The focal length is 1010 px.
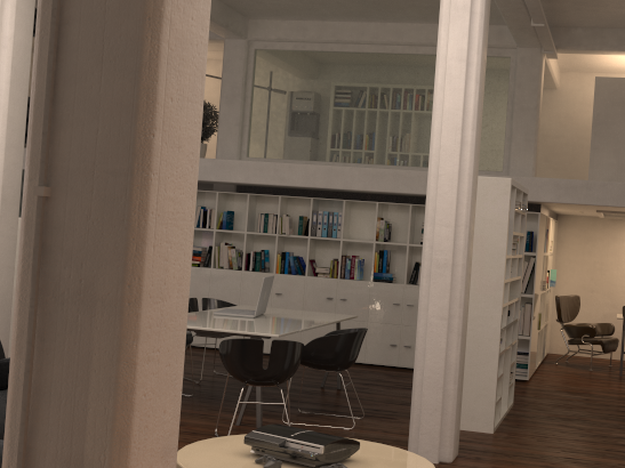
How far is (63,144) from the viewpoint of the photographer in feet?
9.97

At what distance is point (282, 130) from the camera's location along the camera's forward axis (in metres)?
16.5

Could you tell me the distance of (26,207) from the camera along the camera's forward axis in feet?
10.1

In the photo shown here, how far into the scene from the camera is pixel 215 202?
1648cm

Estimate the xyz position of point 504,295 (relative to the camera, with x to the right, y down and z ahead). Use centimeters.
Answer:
(214, 68, 1117)

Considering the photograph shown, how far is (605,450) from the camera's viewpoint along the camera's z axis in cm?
1004

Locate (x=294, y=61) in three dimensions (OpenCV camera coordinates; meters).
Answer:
(-0.29, -2.80, 16.45)

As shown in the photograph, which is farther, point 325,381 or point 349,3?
point 349,3

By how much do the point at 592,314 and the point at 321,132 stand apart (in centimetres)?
640

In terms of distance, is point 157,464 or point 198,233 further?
point 198,233

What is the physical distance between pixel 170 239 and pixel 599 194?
11688 mm

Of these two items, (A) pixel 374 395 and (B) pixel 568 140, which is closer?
(A) pixel 374 395

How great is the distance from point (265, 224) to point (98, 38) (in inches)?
509

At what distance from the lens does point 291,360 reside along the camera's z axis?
9256 mm

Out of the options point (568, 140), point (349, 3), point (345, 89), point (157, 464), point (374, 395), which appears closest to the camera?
point (157, 464)

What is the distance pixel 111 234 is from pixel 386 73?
13.4m

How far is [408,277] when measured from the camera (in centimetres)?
1531

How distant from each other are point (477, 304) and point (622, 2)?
5.20 meters

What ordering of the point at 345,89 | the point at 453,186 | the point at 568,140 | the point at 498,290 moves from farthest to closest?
the point at 568,140, the point at 345,89, the point at 498,290, the point at 453,186

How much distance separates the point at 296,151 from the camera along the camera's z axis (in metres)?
16.4

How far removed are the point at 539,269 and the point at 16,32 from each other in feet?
27.6

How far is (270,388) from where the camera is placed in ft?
41.5

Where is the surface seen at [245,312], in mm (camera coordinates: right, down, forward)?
(-786, 920, 12025)
